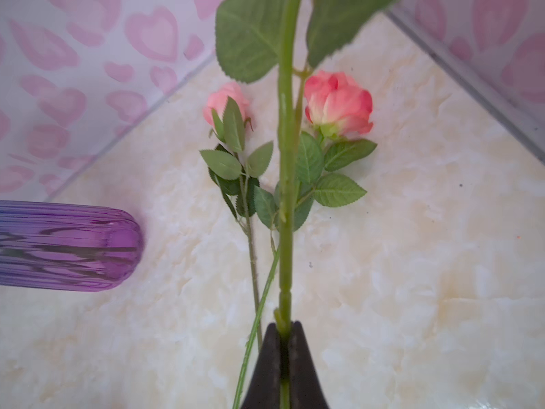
distance camera to pixel (200, 351) = 10.5 in
sensor-to-pixel (358, 270) distance = 8.8 in
the purple-blue vase @ (45, 244) z distance from camera = 9.4 in
viewer distance to pixel (386, 362) = 7.8 in
